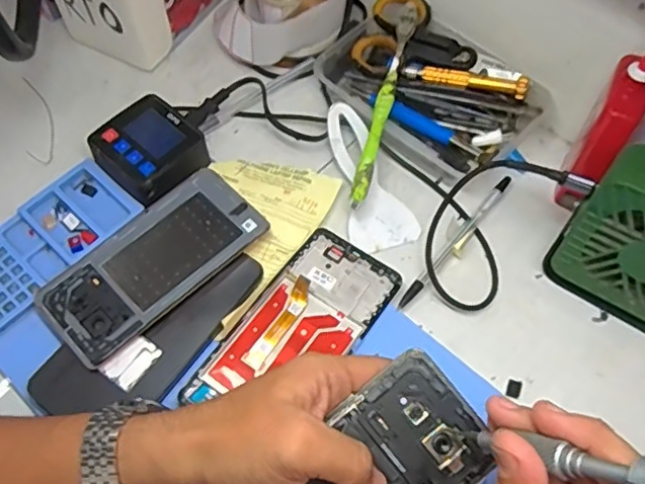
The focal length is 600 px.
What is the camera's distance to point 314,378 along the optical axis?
0.299 m

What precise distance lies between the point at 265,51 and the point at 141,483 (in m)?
0.362

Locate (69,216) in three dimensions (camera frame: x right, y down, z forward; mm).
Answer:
(-193, -20, 444)

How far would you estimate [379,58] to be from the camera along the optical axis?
52.5cm

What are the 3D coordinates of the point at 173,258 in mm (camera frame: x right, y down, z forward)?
(-105, 12, 415)

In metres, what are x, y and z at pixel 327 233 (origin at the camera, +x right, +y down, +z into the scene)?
(0.003, -0.006, 0.443)

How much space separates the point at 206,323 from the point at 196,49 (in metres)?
0.281

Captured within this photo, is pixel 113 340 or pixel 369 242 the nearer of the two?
pixel 113 340

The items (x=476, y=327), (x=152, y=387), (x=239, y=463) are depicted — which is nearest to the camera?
(x=239, y=463)

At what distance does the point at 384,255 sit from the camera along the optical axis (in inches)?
17.65

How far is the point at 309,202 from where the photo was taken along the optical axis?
46.0 centimetres

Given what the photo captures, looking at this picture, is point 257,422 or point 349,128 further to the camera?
point 349,128

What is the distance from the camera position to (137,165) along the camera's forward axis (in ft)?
1.440

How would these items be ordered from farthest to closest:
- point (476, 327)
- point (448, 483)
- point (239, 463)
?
point (476, 327) → point (448, 483) → point (239, 463)

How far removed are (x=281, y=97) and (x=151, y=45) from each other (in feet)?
0.409

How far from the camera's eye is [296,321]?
41.0cm

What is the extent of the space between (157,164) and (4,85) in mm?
218

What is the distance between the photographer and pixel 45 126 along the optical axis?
512 millimetres

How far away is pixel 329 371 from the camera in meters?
0.306

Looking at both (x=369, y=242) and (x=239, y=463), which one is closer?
(x=239, y=463)

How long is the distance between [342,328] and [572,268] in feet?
0.519

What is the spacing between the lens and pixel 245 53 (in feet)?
1.701

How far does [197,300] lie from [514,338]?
219mm
